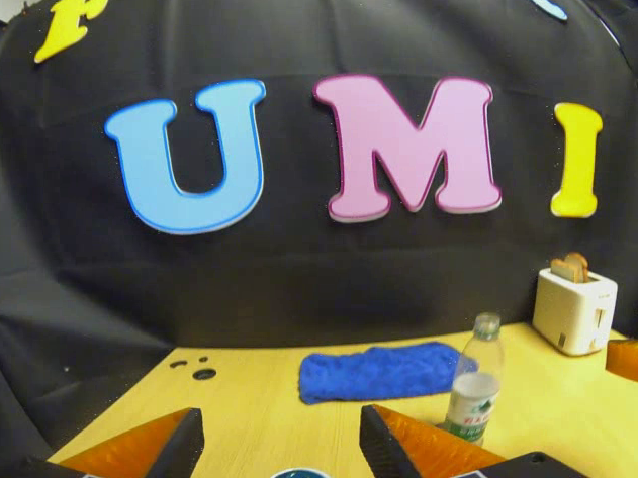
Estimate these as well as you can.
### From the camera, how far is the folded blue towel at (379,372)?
Somewhere near 54.4cm.

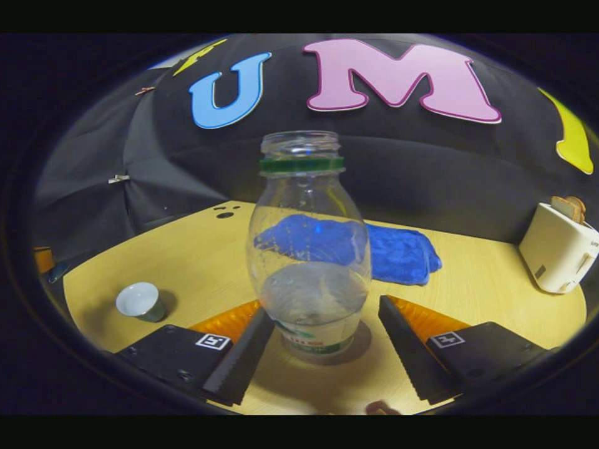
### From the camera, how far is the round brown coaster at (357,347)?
Somewhere near 16.9cm.

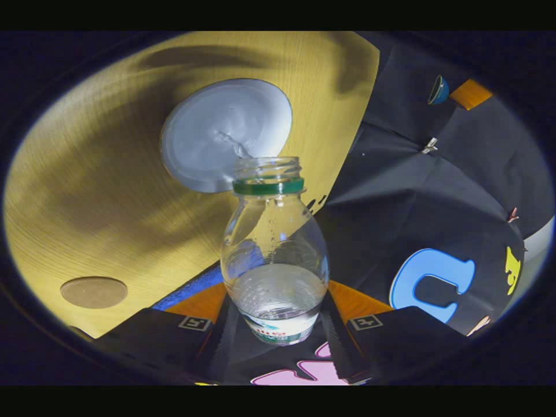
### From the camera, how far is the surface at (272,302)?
Somewhere near 8.5cm.

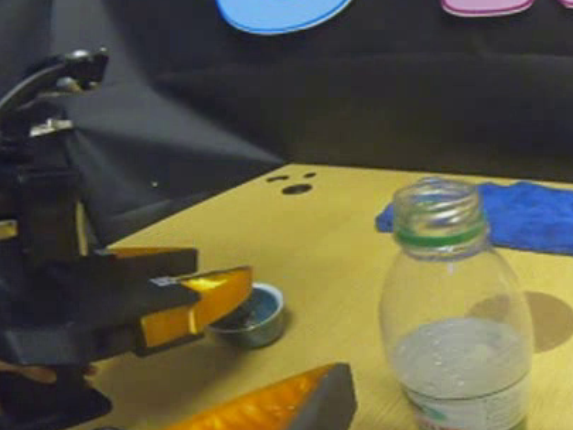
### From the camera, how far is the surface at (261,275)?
Somewhere near 52.2cm.

